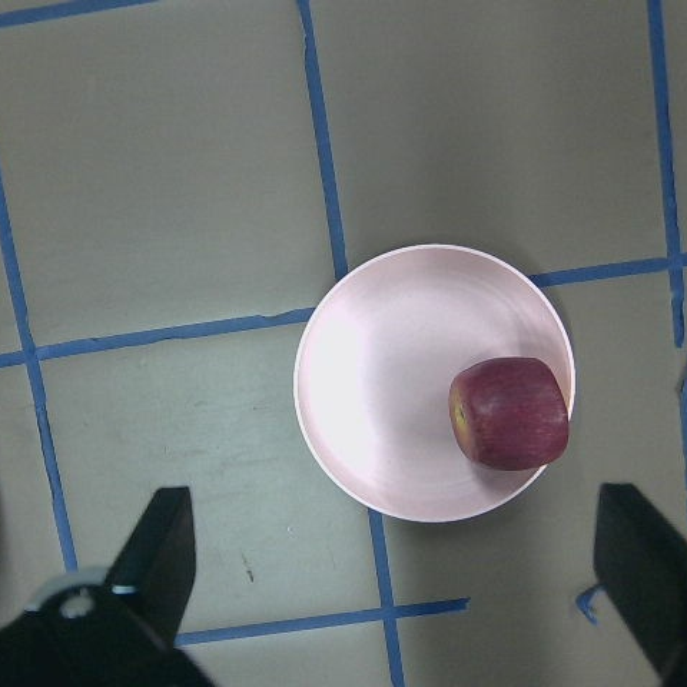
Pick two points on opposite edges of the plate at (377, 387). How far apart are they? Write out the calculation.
Real size ~ 19.8 cm
Opposite edges: (434, 245), (434, 521)
Size in the image = 521 - 245 = 276 px
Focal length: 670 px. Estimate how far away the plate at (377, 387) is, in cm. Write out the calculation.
Depth = focal length * real size / size in the image = 670 * 19.8 / 276 = 48.1 cm
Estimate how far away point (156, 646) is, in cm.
8.3
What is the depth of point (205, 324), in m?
0.495
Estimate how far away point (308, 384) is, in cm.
48.3
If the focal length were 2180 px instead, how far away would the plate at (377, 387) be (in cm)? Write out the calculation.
Depth = focal length * real size / size in the image = 2180 * 19.8 / 276 = 156.4 cm
